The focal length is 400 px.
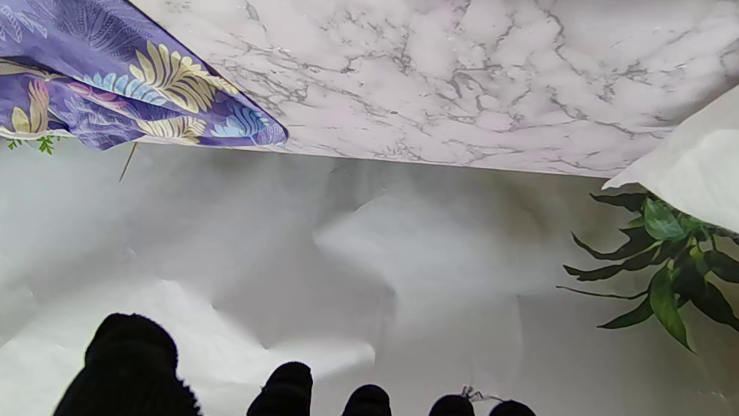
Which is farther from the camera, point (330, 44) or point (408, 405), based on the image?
point (408, 405)

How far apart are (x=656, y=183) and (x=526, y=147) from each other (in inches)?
6.18

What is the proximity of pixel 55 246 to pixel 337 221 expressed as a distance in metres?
0.550

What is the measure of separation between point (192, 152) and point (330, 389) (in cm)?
52.1

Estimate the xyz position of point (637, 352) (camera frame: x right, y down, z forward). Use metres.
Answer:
(0.431, 0.233, 0.653)

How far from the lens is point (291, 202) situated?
76.3 cm

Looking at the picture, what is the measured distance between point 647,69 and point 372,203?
55.9cm

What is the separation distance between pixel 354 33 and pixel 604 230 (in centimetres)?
64.4

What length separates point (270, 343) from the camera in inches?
28.33

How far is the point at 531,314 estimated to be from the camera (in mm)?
717

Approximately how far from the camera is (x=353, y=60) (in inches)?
10.32

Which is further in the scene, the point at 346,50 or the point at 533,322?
the point at 533,322

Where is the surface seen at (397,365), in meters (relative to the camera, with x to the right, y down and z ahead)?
(0.051, 0.298, 0.737)

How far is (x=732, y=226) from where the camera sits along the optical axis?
0.222m

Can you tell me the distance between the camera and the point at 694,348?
63.4 cm

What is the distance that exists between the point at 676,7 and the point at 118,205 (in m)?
0.829

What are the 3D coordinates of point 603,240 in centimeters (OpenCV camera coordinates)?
(40.0, 5.8, 71.0)

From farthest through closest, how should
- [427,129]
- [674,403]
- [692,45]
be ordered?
[674,403] → [427,129] → [692,45]

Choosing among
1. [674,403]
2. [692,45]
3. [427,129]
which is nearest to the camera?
[692,45]

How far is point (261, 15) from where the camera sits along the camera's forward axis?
0.729 ft

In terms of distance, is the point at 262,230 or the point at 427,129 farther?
the point at 262,230

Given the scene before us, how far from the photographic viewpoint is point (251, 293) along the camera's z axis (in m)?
0.724

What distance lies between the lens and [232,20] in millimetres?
230
